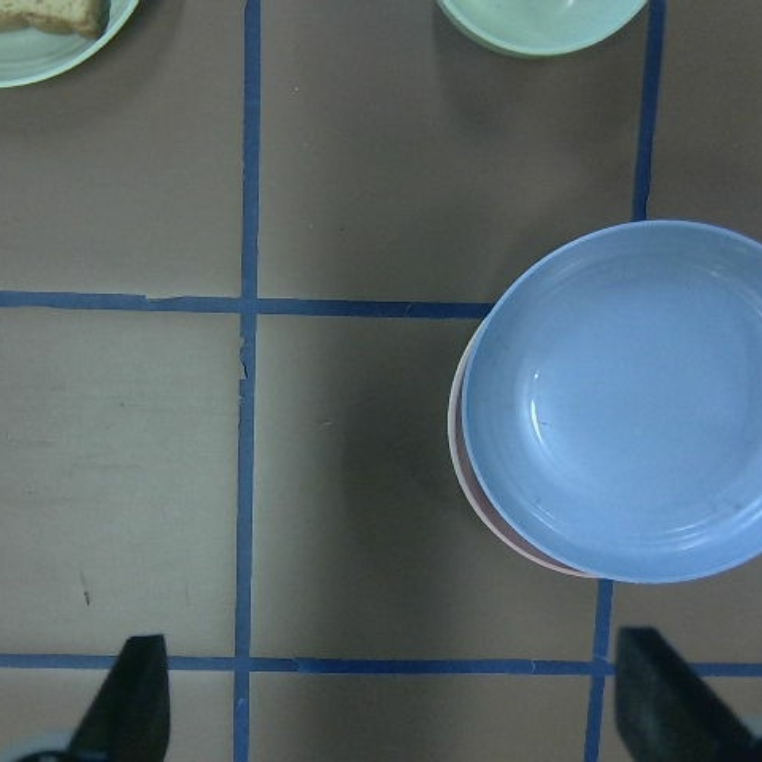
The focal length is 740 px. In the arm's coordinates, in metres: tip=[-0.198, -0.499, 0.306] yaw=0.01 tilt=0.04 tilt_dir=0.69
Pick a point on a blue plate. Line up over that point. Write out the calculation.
Blue plate: at (648, 384)
Going straight down, the gripper lands at: (339, 429)
Offset right in the picture ≈ 0.198 m
Offset up in the picture ≈ 0.025 m
Picture right, in the arm's axes = (cos(yaw), sin(yaw)) = (cos(0.01), sin(0.01)) = (1.000, 0.010)
Picture up, in the arm's axes = (-sin(yaw), cos(yaw)) = (-0.010, 1.000)
Move = offset right × picture right + offset up × picture up = 0.198 × (1.000, 0.010) + 0.025 × (-0.010, 1.000) = (0.198, 0.027) m
New position = tip + move = (-0.198, -0.499) + (0.198, 0.027) = (0.000, -0.472) m
Distance to move = √(0.198² + 0.027²) = 0.200 m
Lined up already (within 0.02 m)? 0.200 ≥ 0.02, so no
